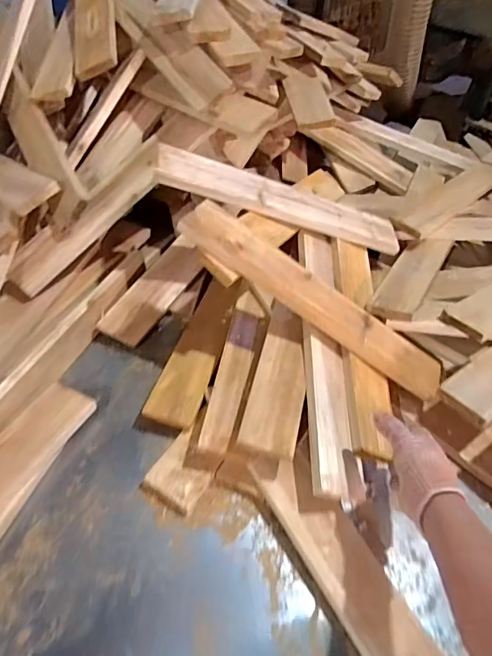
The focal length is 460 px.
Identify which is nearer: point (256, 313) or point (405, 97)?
point (256, 313)

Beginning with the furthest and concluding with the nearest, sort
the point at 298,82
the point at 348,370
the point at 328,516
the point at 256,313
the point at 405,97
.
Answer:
the point at 405,97
the point at 298,82
the point at 256,313
the point at 348,370
the point at 328,516

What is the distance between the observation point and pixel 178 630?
55.2 cm

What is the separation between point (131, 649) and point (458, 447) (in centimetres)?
56.4

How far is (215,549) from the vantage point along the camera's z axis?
0.61 m

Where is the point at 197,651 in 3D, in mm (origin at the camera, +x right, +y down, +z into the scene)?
(-57, 378, 537)

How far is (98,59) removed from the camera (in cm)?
88.4

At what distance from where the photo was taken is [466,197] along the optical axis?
117.1cm

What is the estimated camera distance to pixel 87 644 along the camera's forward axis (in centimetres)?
53.6

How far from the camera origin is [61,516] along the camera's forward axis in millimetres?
634

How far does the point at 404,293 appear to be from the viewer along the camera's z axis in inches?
32.45

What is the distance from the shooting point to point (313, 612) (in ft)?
1.89

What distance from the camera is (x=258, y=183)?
33.33 inches

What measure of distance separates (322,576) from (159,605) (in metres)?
0.21

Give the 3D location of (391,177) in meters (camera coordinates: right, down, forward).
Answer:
(0.400, -0.413, 1.255)

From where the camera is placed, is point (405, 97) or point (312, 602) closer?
point (312, 602)

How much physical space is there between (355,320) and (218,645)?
48.7 centimetres

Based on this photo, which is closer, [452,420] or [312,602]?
[312,602]

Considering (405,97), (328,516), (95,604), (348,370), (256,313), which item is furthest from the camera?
(405,97)

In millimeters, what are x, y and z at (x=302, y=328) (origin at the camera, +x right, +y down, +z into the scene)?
(94, 1, 767)

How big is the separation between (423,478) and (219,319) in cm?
47.6

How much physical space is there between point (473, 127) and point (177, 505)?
1745 mm

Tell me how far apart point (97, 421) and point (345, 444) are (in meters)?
0.39
